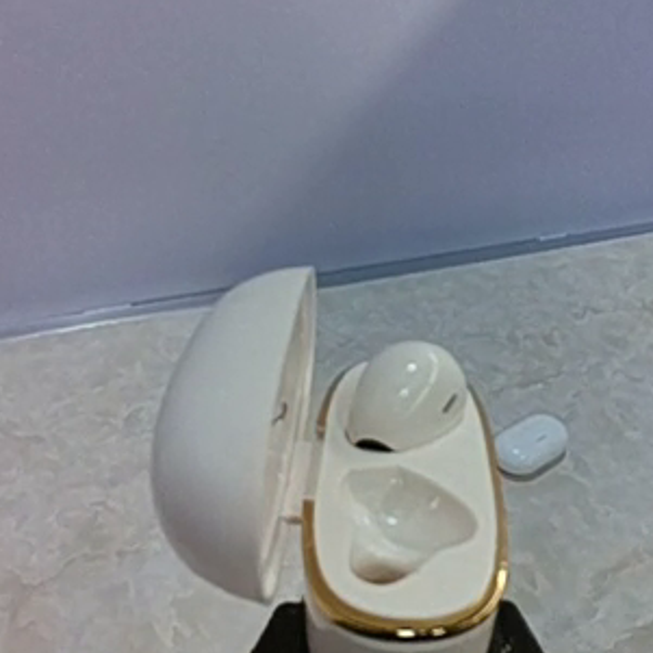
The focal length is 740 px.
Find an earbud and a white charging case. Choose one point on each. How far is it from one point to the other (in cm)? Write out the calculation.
Earbud: at (411, 389), depth ≈ 9.1 cm
White charging case: at (406, 562), depth ≈ 7.5 cm
Offset across the image ≈ 1.6 cm
Depth offset = 9.1 - 7.5 = 1.6 cm
Straight-line distance = sqrt(offset across the image^2 + depth offset^2) = sqrt(1.6^2 + 1.6^2) = 2.3 cm
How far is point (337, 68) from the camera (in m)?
0.641
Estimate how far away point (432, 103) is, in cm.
70.9
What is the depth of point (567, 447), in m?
0.559
